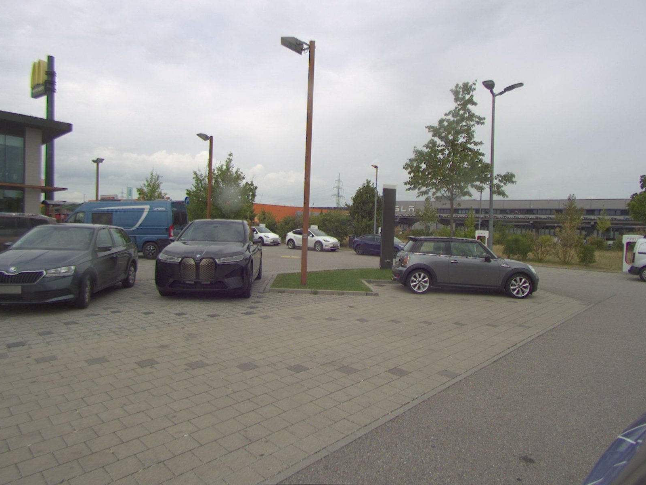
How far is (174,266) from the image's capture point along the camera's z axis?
7.79 meters

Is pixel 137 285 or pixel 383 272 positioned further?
pixel 383 272

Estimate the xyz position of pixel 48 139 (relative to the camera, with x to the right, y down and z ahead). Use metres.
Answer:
(-26.34, -9.50, 37.43)

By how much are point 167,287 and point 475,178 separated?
9.07 m

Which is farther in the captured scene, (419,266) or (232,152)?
(232,152)

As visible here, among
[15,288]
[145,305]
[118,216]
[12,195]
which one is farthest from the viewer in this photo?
[12,195]

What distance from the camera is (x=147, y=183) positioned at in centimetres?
2861

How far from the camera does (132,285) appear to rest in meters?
9.45

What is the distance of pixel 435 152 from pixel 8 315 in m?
11.5

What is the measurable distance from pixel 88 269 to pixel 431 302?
22.8 feet

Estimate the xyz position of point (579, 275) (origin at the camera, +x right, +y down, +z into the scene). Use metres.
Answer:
(10.48, 1.31, 16.80)

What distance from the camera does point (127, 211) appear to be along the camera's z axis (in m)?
17.1

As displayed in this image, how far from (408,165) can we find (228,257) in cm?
795

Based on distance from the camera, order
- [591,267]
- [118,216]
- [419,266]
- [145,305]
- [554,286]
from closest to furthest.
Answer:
[145,305], [419,266], [554,286], [118,216], [591,267]

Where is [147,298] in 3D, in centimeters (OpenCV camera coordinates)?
(-353, 108, 793)

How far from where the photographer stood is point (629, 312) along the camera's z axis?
833cm

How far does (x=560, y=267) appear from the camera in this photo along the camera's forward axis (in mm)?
20885

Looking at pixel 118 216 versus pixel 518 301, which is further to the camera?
pixel 118 216

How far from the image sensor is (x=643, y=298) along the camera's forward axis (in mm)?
10377

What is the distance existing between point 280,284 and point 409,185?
18.5ft

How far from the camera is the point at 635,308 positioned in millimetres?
8795

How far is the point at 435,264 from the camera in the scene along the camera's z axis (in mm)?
10136

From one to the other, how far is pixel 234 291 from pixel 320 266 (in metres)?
7.81
